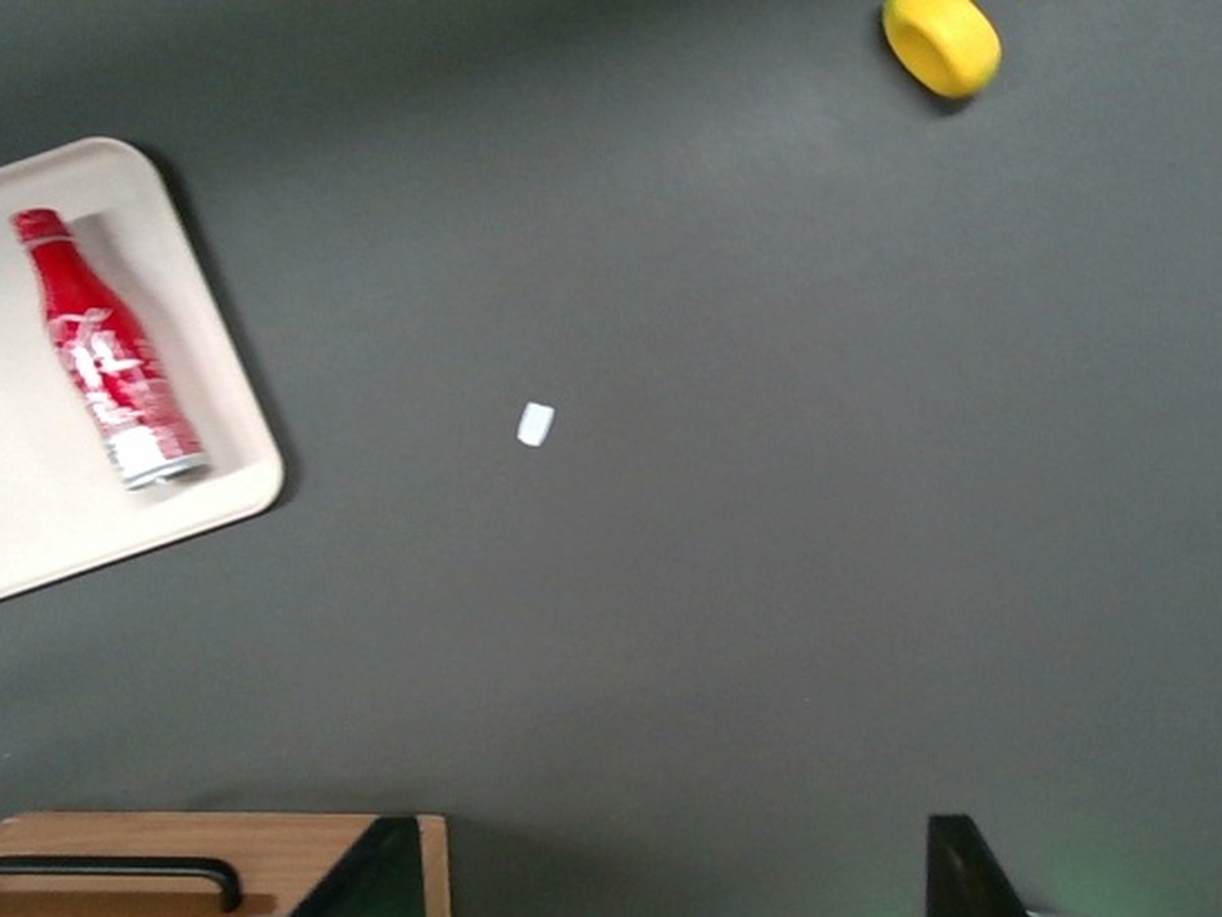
Which side edge, left or right, would the bottle at column 101, row 344 leave the frame through if it took the longest horizontal path out?
Answer: right
To put the tray at column 68, row 518 dead centre, is aiming the camera a bit more to the right the correct fix?
Answer: no
If the tray at column 68, row 518 were shoved to the left across the picture, would it head toward the middle or the edge?
Answer: the edge
